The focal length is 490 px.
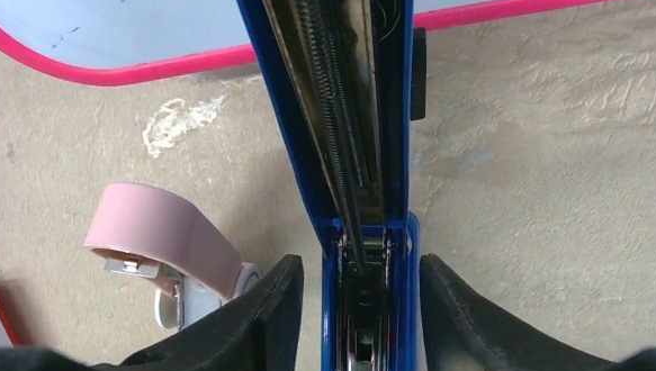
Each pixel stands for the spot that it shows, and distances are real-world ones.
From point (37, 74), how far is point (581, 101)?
7.25 inches

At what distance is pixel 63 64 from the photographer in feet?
0.44

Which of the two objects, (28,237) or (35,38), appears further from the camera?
(28,237)

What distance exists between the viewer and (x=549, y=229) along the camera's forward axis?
157mm

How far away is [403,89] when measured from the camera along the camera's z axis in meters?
0.09

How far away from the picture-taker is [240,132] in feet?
0.56

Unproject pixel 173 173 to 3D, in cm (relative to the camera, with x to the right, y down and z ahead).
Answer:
(-5.4, -0.4, 17.7)

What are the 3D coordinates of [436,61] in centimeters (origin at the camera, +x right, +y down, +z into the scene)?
(3.5, -4.0, 15.7)

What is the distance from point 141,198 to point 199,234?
0.060 feet

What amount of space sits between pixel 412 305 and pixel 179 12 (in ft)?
0.34

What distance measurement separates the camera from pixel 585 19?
148 millimetres

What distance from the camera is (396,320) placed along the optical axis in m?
0.14

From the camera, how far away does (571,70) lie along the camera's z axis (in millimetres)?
150

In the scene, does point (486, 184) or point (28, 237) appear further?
point (28, 237)

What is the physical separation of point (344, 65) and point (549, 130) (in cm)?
9.6

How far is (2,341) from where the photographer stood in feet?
0.60

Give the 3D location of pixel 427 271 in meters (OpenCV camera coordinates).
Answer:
(0.026, 0.022, 0.125)

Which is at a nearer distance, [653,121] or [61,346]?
[653,121]

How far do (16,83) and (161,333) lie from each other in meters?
0.10

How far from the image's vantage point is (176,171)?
0.18m

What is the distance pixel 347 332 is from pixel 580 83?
106mm

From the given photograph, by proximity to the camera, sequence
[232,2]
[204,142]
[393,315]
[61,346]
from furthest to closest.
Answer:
[61,346] > [204,142] > [393,315] > [232,2]

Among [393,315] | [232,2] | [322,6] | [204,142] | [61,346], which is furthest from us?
[61,346]
